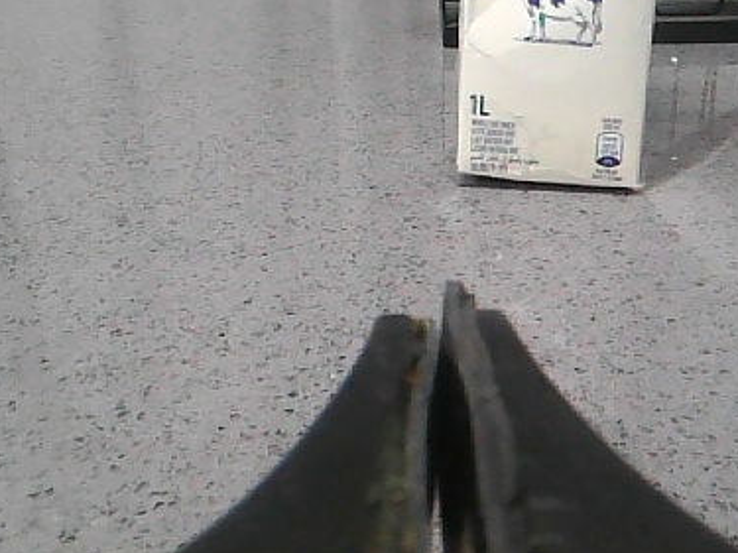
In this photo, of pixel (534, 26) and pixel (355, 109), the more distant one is pixel (355, 109).
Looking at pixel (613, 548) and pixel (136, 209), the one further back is pixel (136, 209).
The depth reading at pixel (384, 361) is 107 mm.
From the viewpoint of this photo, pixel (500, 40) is 360 mm away.
